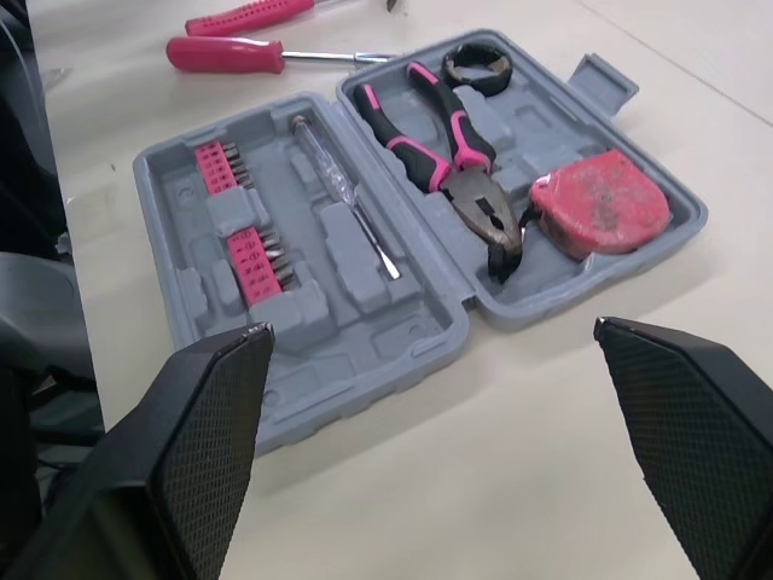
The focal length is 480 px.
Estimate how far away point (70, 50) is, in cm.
39.8
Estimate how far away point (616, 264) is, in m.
0.216
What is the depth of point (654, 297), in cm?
22.7
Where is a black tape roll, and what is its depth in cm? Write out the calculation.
Position in the image: (474, 53)
Opposite edges: (443, 59), (510, 76)
Size in pixels = √((510 - 443)² + (76 - 59)²) = 69 px
Actual size ≈ 4.5 cm
Depth = focal length · actual size / size in pixels = 480 · 4.5 / 69 = 31.3 cm
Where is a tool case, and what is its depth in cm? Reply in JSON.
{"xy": [360, 335], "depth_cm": 21.5}
